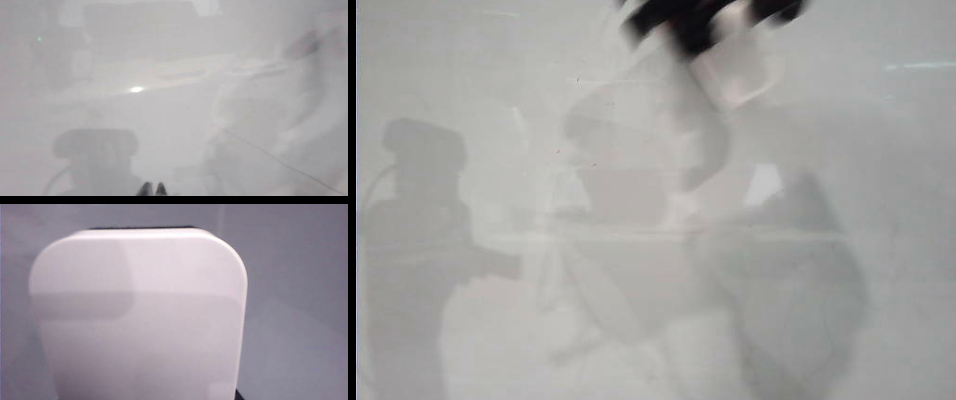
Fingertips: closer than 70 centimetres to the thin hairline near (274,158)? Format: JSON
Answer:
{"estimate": true}
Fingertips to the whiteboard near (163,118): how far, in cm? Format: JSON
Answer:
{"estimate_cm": 18.3}
